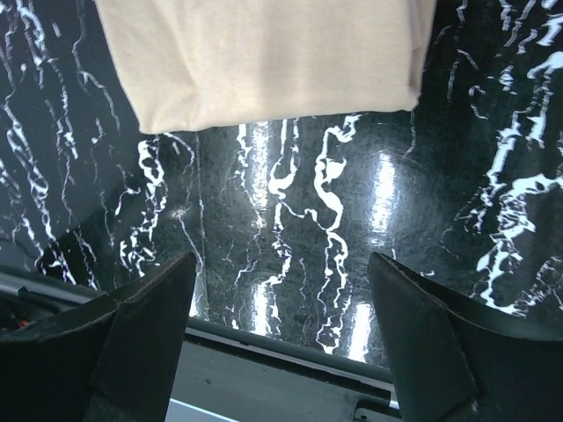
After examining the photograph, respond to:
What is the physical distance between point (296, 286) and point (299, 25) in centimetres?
22.4

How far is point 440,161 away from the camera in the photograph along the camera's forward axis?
247mm

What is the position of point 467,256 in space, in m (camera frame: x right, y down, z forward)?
(0.144, 0.033, 0.271)

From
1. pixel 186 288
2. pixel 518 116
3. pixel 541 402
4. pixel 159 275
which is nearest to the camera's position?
pixel 541 402

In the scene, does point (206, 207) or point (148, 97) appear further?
point (206, 207)

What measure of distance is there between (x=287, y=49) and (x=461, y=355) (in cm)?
19.0

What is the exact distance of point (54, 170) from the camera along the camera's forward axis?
0.365 meters

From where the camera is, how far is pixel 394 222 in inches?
10.90

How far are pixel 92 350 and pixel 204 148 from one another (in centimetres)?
24.7

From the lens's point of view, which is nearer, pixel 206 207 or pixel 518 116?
pixel 518 116

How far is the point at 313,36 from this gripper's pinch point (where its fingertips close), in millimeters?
134

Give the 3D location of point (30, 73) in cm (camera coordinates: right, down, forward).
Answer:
(-23.9, -13.3, 32.0)

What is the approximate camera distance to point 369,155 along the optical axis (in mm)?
260

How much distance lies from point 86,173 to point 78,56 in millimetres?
113

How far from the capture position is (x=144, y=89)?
258 mm

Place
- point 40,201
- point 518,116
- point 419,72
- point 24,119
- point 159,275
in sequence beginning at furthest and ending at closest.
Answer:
1. point 40,201
2. point 24,119
3. point 518,116
4. point 419,72
5. point 159,275

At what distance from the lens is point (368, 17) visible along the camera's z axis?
185 mm

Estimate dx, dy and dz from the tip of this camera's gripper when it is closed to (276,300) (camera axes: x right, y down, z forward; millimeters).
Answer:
(-7, 67, 200)

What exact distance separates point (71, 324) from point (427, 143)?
0.781ft

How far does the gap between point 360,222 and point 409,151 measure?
70 mm

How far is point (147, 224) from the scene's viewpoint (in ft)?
1.174

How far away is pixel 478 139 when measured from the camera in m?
0.233

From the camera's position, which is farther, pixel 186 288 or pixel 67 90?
pixel 67 90

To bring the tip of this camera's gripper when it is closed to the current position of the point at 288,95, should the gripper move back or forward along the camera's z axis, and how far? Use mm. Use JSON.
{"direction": "forward", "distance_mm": 69}

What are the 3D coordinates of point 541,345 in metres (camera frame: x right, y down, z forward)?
(0.037, 0.019, 0.049)

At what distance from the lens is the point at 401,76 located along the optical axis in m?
0.192

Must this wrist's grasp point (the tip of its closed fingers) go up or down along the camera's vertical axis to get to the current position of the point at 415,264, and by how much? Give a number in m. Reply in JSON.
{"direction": "down", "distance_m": 0.022}
